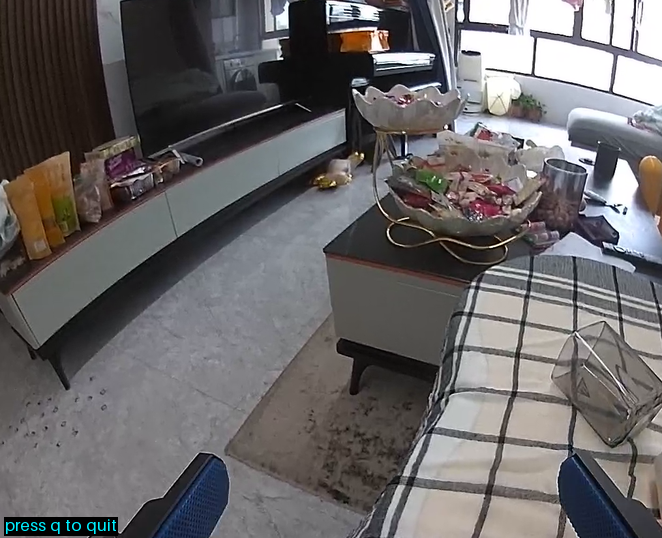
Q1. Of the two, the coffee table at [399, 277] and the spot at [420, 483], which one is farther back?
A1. coffee table at [399, 277]

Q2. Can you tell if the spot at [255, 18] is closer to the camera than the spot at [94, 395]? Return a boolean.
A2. false

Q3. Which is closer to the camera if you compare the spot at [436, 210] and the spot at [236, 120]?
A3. spot at [436, 210]

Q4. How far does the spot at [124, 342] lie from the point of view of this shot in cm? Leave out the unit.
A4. 125.4

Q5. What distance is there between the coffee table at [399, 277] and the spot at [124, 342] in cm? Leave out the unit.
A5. 103.8

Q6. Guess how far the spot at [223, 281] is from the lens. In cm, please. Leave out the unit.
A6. 149.5

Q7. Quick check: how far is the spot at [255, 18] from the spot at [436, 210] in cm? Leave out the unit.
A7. 187.7

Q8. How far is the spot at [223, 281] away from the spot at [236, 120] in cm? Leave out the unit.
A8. 98.2

